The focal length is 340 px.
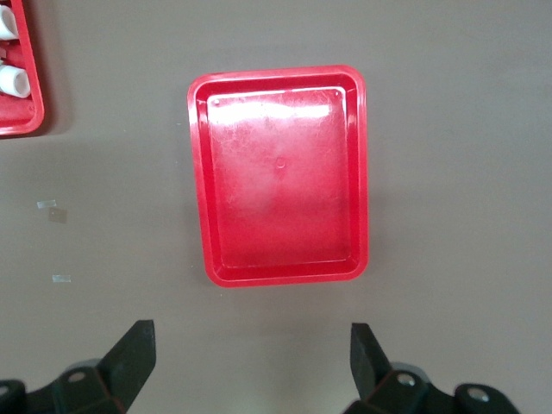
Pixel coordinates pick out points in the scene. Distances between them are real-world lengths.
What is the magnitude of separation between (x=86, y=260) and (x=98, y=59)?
32.9 cm

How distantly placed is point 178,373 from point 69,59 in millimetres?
557

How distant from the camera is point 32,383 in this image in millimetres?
607

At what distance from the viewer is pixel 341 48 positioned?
0.505 m

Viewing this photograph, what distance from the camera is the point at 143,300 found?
580 mm

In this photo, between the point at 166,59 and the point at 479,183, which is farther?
the point at 479,183

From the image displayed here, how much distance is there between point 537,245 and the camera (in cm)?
56.2

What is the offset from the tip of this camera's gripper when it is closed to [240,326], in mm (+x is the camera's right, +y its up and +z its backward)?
(-56, -149, -425)

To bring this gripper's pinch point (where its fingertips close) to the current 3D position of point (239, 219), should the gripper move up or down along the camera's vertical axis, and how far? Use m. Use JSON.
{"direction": "up", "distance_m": 0.041}

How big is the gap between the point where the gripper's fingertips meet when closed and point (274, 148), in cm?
40.0

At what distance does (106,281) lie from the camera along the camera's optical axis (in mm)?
573

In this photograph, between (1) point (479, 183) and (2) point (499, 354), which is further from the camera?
(2) point (499, 354)

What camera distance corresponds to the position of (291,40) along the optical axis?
1.652 ft

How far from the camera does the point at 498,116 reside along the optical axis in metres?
0.524

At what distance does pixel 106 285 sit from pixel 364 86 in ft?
1.754

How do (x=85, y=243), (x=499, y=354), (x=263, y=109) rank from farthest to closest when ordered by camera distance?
(x=499, y=354)
(x=85, y=243)
(x=263, y=109)

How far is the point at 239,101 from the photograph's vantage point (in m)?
0.520

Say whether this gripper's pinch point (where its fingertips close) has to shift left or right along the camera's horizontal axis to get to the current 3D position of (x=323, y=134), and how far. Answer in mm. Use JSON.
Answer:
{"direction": "right", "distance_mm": 83}

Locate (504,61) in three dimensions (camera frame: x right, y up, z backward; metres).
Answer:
(0.349, 0.226, -0.509)

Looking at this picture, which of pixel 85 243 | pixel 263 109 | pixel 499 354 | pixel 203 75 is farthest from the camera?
pixel 499 354

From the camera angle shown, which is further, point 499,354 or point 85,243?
point 499,354

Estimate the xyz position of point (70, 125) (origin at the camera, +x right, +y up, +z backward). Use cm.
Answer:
(-33.0, 13.2, -52.5)

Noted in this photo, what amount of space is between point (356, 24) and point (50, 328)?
2.372ft

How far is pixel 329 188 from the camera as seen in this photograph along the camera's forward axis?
0.545m

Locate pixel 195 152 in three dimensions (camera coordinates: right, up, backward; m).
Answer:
(-0.125, 0.085, -0.504)

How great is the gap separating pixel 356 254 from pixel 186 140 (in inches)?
12.99

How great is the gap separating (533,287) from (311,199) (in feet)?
1.377
